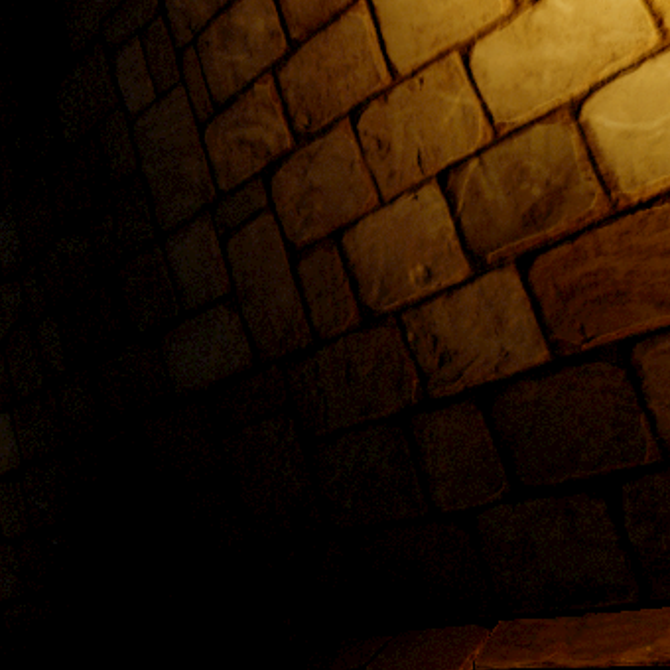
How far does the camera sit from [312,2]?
2107 millimetres

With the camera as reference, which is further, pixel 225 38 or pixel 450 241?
pixel 225 38

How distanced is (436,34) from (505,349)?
99cm

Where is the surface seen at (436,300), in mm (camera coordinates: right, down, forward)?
(318, -117, 1960)

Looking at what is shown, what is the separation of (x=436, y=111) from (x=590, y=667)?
5.06 ft

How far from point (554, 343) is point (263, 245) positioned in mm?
1111

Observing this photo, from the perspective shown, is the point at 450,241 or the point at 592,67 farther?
the point at 450,241

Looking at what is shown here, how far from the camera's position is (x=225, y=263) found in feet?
8.06

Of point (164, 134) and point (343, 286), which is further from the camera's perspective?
point (164, 134)

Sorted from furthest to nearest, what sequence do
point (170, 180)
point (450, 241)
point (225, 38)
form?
point (170, 180), point (225, 38), point (450, 241)

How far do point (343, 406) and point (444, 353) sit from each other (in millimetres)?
433

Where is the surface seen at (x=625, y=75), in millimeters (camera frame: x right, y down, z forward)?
(761, -683, 1582)

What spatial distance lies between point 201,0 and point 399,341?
158cm

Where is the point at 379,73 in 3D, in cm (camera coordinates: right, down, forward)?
(15, -86, 199)

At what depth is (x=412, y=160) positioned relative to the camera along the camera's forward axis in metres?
1.95

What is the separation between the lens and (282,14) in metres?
2.19

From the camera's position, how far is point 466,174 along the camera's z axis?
6.10 feet

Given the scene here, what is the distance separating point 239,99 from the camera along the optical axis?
2.34 m

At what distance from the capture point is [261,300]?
2.37m

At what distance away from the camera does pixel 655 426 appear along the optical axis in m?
1.65

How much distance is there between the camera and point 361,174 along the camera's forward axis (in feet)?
6.76

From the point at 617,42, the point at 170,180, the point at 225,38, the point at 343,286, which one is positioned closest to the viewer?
the point at 617,42

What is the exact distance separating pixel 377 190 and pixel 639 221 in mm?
800
